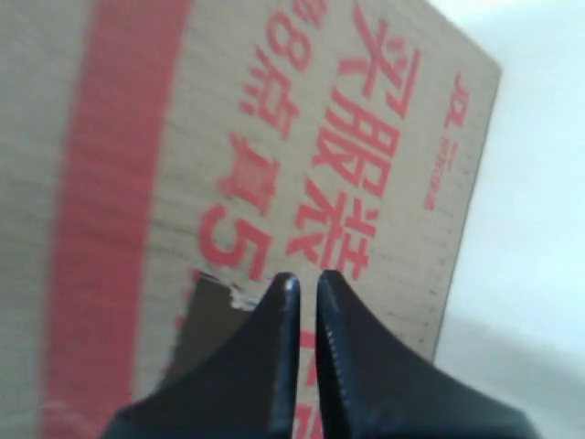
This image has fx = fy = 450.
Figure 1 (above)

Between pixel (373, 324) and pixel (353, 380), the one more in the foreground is pixel (353, 380).
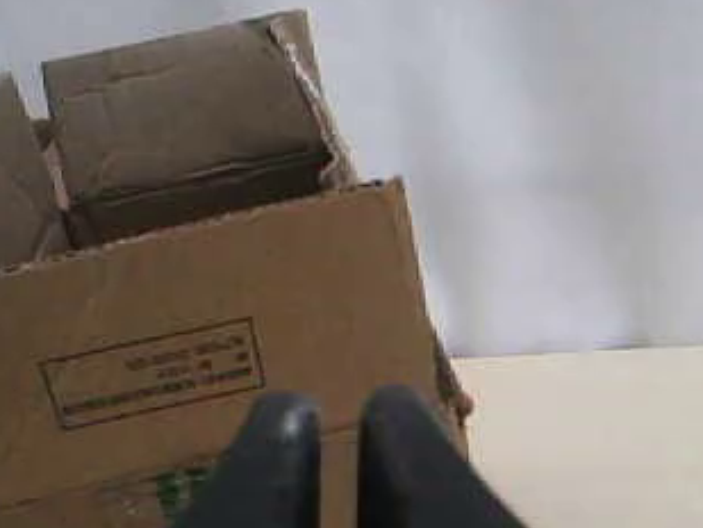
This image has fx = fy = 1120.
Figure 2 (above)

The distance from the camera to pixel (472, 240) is 68cm.
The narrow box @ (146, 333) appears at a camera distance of 28cm.
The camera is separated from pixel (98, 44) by 66cm.
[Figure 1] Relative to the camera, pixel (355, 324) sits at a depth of 9cm.
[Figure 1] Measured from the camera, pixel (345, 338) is 8cm away.
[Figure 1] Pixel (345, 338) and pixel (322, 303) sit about 2cm from each other.
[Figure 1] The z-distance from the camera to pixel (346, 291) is 10cm.
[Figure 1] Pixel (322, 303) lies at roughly 10cm from the camera.
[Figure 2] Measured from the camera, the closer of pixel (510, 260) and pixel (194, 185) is pixel (194, 185).
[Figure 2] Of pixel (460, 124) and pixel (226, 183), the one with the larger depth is pixel (460, 124).
